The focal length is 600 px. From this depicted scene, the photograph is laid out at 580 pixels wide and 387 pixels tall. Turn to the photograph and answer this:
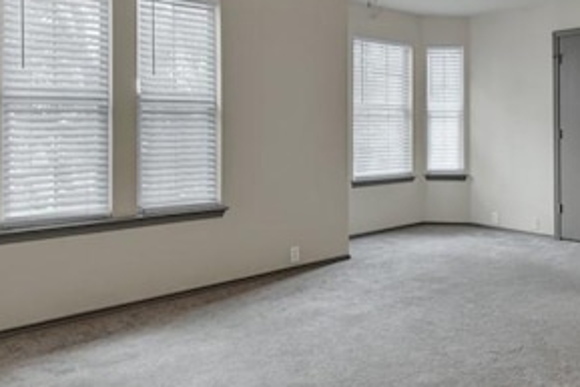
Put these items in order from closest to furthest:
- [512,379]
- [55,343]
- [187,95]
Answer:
1. [512,379]
2. [55,343]
3. [187,95]

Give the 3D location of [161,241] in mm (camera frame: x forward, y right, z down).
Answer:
(4426, -846, 311)

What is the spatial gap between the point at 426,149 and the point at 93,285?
4.13 m

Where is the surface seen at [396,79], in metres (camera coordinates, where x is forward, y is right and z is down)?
(6.63, 1.23, -1.31)

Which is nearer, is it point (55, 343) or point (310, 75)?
point (55, 343)

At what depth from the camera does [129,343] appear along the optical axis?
12.0ft

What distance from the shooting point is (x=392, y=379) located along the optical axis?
2.90 m

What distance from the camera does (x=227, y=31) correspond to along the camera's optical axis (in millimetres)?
4561

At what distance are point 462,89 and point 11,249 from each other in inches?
194

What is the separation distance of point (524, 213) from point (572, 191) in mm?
680

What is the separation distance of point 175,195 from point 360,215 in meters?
2.56

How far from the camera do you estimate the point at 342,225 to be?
17.8ft

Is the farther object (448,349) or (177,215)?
(177,215)

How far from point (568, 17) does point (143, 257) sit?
181 inches

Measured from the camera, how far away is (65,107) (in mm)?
3958

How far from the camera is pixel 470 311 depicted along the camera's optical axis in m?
3.83

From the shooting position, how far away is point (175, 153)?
4.46 m

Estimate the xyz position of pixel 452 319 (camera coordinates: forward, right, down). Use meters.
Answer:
(3.70, 1.02, 0.78)

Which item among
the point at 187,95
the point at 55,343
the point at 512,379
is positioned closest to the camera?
the point at 512,379

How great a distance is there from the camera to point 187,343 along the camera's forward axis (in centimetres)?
358

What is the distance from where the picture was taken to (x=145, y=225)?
14.3 feet

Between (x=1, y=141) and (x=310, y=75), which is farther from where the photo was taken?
(x=310, y=75)

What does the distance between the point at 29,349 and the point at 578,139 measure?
4915 mm
